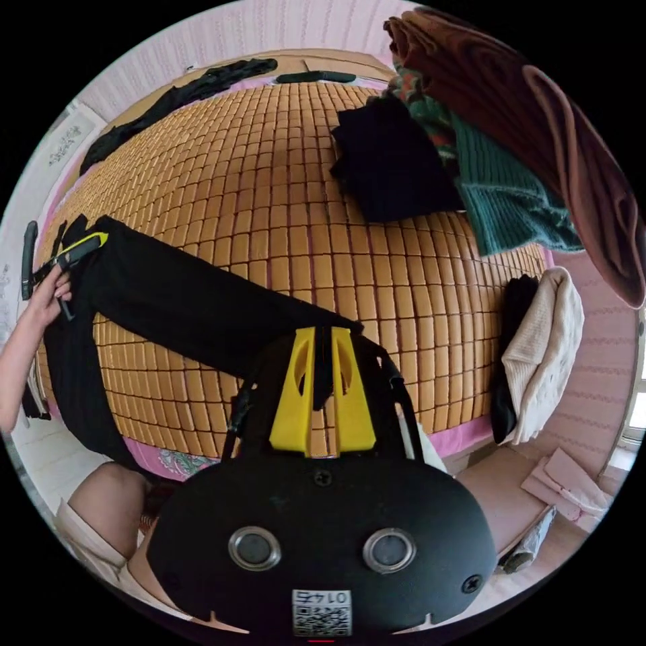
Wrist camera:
Input: Any idea how far the sleeve at [188, 303] is from the spot at pixel [250, 280]?
A) 0.028 meters B) 0.085 meters C) 0.049 meters
Output: B)
Input: Any idea how far the spot at pixel [239, 192] is from the spot at pixel [319, 308]?
A) 0.204 meters B) 0.113 meters
Output: A)
Input: Any idea how far the spot at pixel [447, 282] is from the spot at pixel [288, 171]?
A) 0.275 meters B) 0.191 meters C) 0.092 meters D) 0.133 meters
Output: A)
Input: Any idea how far the spot at pixel [186, 422] is from the spot at pixel [416, 208]?
A) 0.578 meters B) 0.279 meters C) 0.402 meters
Output: C)
Input: Range to the sleeve at [188, 303]?
A) 0.196 meters B) 0.046 meters C) 0.095 meters D) 0.022 meters
Output: A)
Input: Estimate depth: the spot at pixel [447, 282].
A) 0.221 meters B) 0.430 meters
Output: A)
Input: how far away is the spot at pixel [319, 308] from the camera in this shot
A) 0.853 meters B) 0.422 meters C) 0.208 meters D) 1.728 meters
Output: C)
